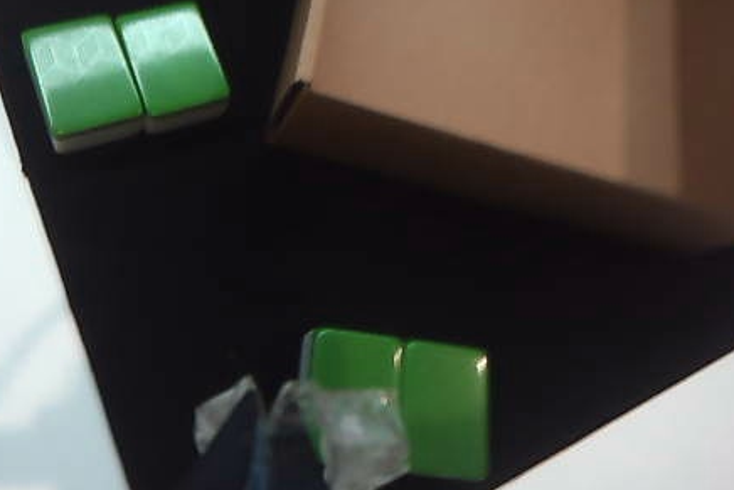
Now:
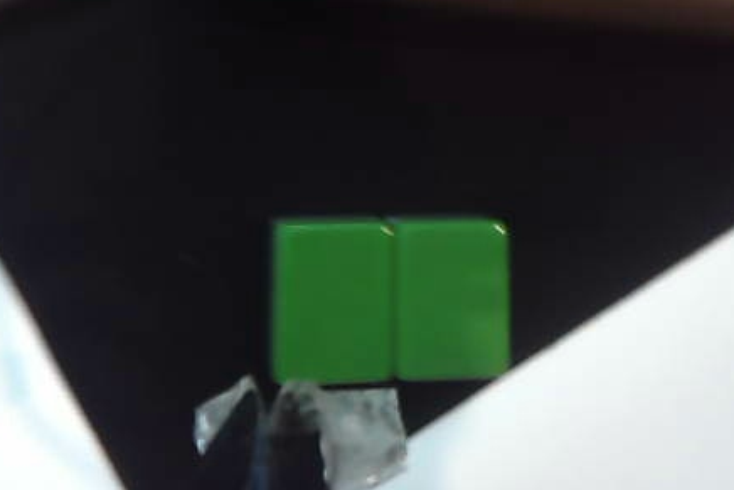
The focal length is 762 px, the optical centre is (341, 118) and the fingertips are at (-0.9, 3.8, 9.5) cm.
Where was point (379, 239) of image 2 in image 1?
[390, 350]
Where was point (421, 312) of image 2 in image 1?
[421, 416]
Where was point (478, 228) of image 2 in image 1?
[468, 352]
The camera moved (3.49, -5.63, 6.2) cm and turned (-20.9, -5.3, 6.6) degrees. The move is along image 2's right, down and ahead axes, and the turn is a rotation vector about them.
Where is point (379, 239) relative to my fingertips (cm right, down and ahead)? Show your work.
Same point in image 1: (390, 350)
Lens distortion: small
Without the rotation = (390, 350) rotated by (20.9, 5.3, -6.6) degrees = (468, 56)
Shift in y = 56 − 239 = -183 px
Pixels from centre = 56 − 118 = -62 px
Depth = (focal length × move down − pixels from centre × move ahead) / shift = (762 × (-5.63) − (-62) × 6.2) / (-183) = (-4290.06 − (-384.4)) / (-183) = -3905.66 / (-183) = 21.3 cm
Right of the camera = (x − centre x) × depth / focal length = (379 − 341) × 21.3 / 762 = 1.1 cm
Down from the camera = (y − centre y) × depth / focal length = (239 − 118) × 21.3 / 762 = 3.4 cm
Offset = (right, down, depth) − fingertips = (1.1, 3.4, 21.3) − (-0.9, 3.8, 9.5) = (2.0, -0.4, 11.8) cm
Between the fingers? no
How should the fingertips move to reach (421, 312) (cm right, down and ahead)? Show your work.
Same point in image 1: (421, 416)
Lens distortion: small
Without the rotation = (421, 416) rotated by (20.9, 5.3, -6.6) degrees = (502, 112)
Shift in y = 112 − 312 = -200 px
Pixels from centre = 112 − 118 = -6 px
Depth = (focal length × move down − pixels from centre × move ahead) / shift = (762 × (-5.63) − (-6) × 6.2) / (-200) = (-4290.06 − (-37.2)) / (-200) = -4252.86 / (-200) = 21.3 cm
Right of the camera = (x − centre x) × depth / focal length = (421 − 341) × 21.3 / 762 = 2.2 cm
Down from the camera = (y − centre y) × depth / focal length = (312 − 118) × 21.3 / 762 = 5.4 cm
Offset = (right, down, depth) − fingertips = (2.2, 5.4, 21.3) − (-0.9, 3.8, 9.5) = (3.1, 1.6, 11.8) cm
Between the fingers? no
